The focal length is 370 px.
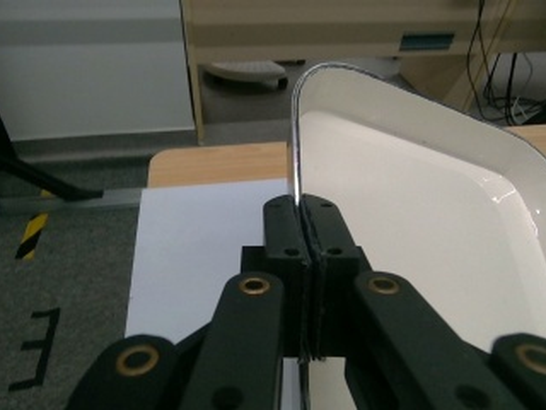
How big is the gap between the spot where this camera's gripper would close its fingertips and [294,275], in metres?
0.036

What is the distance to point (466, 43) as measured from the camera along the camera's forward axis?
4.731ft

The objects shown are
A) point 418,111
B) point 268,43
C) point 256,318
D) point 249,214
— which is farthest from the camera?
point 268,43

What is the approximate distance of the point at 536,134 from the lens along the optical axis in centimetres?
51.3

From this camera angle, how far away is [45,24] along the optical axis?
42.95 inches

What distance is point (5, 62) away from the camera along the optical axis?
3.745 feet

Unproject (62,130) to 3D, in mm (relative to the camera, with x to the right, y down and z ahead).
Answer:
(-776, -273, 1330)

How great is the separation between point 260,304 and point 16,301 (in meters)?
1.152

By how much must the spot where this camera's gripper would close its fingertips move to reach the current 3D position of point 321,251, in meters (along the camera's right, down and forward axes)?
(0.005, 0.002, -0.035)

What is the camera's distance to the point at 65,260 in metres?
1.065

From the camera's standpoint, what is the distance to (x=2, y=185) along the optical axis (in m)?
1.275

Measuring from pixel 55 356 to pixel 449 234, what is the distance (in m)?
0.965

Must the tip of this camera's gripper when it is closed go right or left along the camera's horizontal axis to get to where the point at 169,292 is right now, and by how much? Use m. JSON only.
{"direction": "left", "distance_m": 0.083}

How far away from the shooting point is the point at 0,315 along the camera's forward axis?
929 mm

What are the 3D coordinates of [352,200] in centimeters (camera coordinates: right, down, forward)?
(4.0, -0.2, 18.8)

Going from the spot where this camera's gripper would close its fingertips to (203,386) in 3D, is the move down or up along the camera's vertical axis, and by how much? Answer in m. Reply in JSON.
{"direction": "down", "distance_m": 0.016}

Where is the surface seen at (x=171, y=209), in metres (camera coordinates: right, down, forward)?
(-0.094, 0.004, 0.338)

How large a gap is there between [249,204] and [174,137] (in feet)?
3.872

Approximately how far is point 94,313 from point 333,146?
953 mm

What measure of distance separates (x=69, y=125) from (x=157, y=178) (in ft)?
3.719

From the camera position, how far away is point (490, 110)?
1.669 meters

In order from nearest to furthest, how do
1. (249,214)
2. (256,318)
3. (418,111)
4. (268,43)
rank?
(256,318)
(418,111)
(249,214)
(268,43)

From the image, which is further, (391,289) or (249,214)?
(249,214)

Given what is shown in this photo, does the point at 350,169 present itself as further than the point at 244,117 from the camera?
No

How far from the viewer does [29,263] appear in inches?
41.29

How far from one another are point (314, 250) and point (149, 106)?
1379 millimetres

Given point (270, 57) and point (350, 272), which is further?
point (270, 57)
